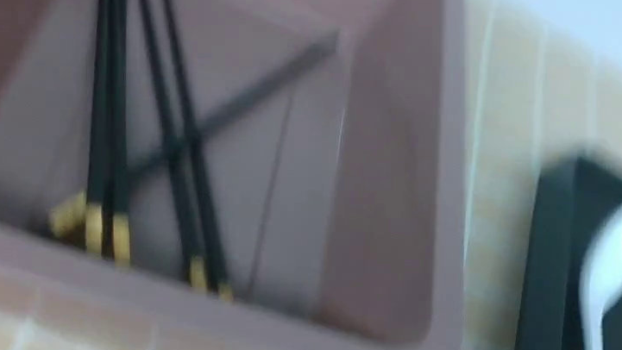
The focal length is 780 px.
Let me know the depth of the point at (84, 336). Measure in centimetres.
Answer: I'd say 35.0 centimetres.
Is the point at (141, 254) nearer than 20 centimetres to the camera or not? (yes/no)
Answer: no
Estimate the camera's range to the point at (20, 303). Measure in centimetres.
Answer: It's about 33.5 centimetres away.
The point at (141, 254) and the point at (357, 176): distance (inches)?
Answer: That's roughly 5.3 inches.
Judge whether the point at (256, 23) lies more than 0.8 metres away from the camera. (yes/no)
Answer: no
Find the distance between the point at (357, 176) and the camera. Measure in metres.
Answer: That's 0.459 metres.
